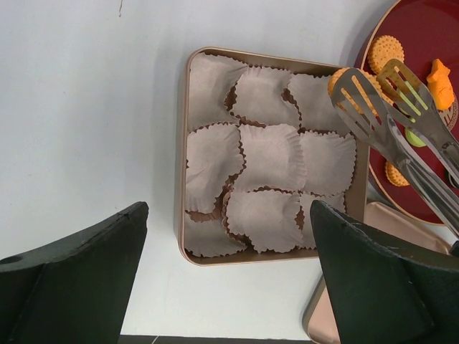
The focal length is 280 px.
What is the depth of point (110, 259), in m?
0.104
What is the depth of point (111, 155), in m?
0.260
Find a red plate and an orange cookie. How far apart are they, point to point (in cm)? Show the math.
Red plate: pixel (424, 25), depth ≈ 35.0 cm
Orange cookie: pixel (394, 178), depth ≈ 34.1 cm
Offset in the image plane ≈ 19.8 cm
Depth offset = 35.0 - 34.1 = 0.9 cm
Straight-line distance = √(offset in the image plane² + depth offset²) = √(19.8² + 0.9²) = 19.8 cm
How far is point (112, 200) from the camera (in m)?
0.263
